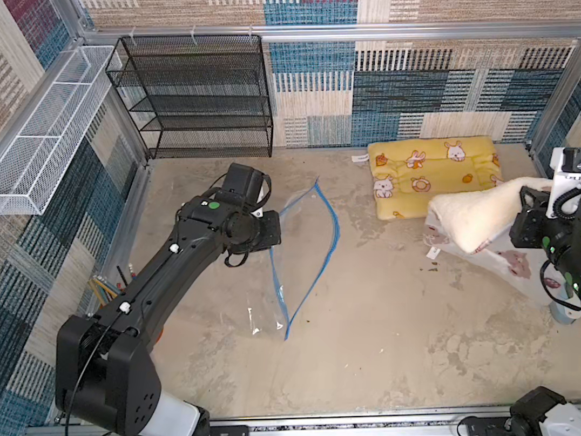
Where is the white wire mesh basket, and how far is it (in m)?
(28, 176), 0.718 m
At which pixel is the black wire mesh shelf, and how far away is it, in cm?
(189, 96), 110.8 cm
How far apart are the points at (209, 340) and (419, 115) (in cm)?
81.0
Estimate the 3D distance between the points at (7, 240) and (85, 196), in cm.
25.3
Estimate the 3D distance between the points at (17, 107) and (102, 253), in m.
0.425
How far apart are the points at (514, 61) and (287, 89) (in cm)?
59.4
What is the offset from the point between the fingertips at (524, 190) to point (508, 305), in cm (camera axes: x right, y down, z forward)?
11.0, 26.0, 29.8
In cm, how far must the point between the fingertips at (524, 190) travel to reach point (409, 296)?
41.4
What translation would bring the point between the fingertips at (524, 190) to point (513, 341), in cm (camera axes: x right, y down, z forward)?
9.8, 32.1, 24.5
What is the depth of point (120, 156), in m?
1.149
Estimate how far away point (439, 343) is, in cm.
86.7
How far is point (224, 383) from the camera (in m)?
0.826
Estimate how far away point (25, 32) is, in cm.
78.4
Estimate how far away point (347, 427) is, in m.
0.785
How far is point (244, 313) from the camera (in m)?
0.869
